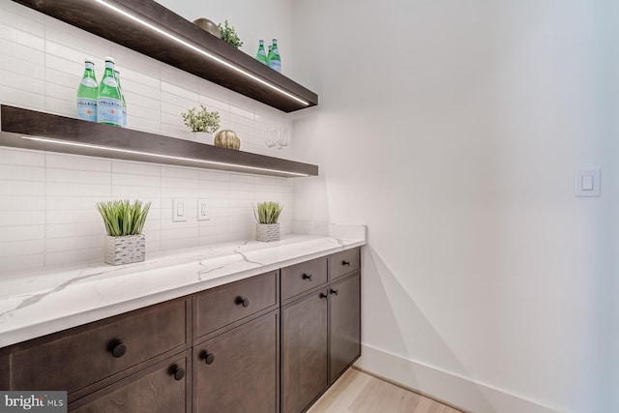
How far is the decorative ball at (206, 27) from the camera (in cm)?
141.5
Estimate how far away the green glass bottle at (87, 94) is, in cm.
107.2
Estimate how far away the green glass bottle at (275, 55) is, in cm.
184.7
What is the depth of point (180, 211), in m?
1.504
